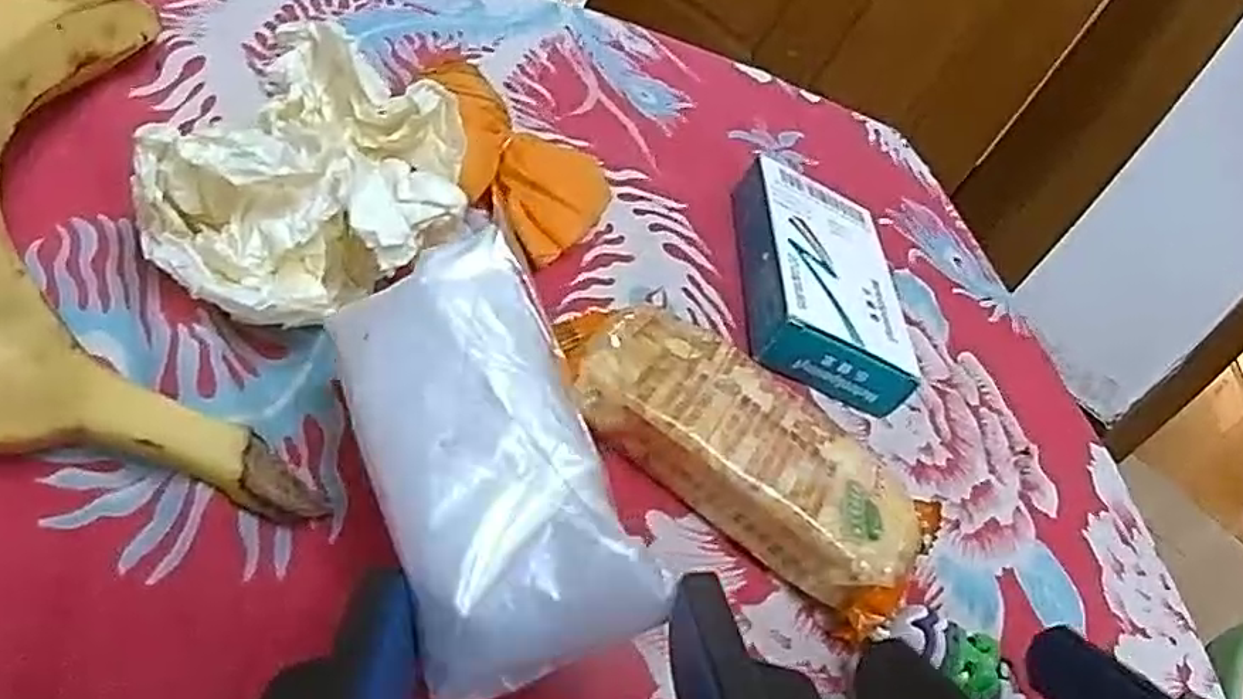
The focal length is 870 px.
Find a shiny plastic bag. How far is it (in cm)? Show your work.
Location: (526, 569)
Opposite edges: (384, 290), (562, 661)
Size in the image = √((562 − 384)² + (661 − 290)²) = 411 px
Physical size ≈ 6.3 cm
Depth = focal length × physical size ÷ size in the image = 870 × 6.3 ÷ 411 = 13.3 cm
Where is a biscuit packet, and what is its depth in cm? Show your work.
Location: (668, 389)
Opposite edges: (578, 316), (906, 582)
Size in the image = √((906 − 578)² + (582 − 316)²) = 422 px
Physical size ≈ 9.5 cm
Depth = focal length × physical size ÷ size in the image = 870 × 9.5 ÷ 422 = 19.6 cm
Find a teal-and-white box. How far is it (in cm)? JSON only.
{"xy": [817, 281], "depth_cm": 24.6}
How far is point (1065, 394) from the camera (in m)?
0.330
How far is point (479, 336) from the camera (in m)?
0.135
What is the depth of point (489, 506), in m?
0.125
